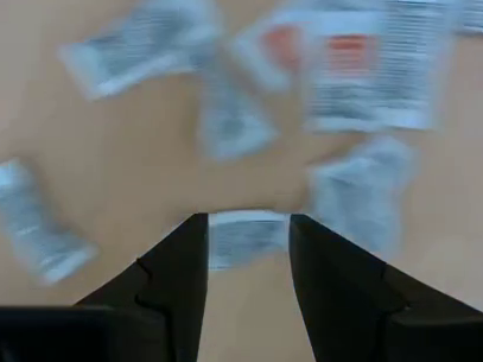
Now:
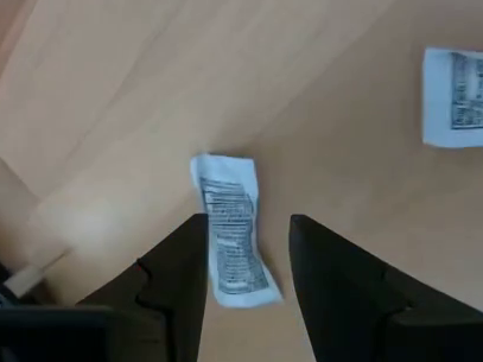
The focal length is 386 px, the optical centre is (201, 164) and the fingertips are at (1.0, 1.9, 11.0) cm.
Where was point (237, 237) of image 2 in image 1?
[32, 219]
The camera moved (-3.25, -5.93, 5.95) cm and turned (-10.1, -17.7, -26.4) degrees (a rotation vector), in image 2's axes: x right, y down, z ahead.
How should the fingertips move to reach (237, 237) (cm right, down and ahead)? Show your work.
Same point in image 1: (32, 219)
Lens distortion: small
Corrected for the turn = (32, 219) rotated by (10.1, 17.7, 26.4) degrees = (166, 102)
Disparity in y = 102 - 237 = -135 px
Pixels from centre = 102 - 164 = -62 px
Depth = (focal length * move down - pixels from centre * move ahead) / disparity = (386 * (-5.93) - (-62) * 5.95) / (-135) = (-2288.98 - (-368.9)) / (-135) = -1920.08 / (-135) = 14.2 cm
Right of the camera = (x - centre x) * depth / focal length = (237 - 201) * 14.2 / 386 = 1.3 cm
Down from the camera = (y - centre y) * depth / focal length = (237 - 164) * 14.2 / 386 = 2.7 cm
From the fingertips = (right, down, depth) - fingertips = (1.3, 2.7, 14.2) - (1.0, 1.9, 11.0) = (0.3, 0.8, 3.2) cm
Between the fingers? no
